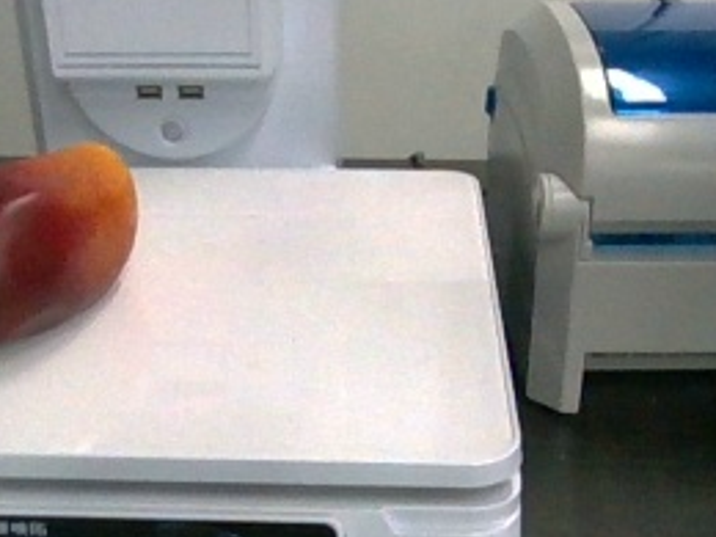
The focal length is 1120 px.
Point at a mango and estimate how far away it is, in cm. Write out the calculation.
Pixel: (31, 240)
Edges: (10, 159), (48, 329)
Size in the image = √((48 − 10)² + (329 − 159)²) = 174 px
Real size ≈ 6.6 cm
Depth = focal length × real size / size in the image = 1120 × 6.6 / 174 = 42.5 cm
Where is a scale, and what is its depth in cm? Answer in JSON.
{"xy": [262, 447], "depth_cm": 36.5}
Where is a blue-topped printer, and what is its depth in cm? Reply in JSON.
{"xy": [703, 166], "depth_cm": 48.5}
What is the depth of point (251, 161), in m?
0.679
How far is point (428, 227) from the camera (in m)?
0.534
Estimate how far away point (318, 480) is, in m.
0.361
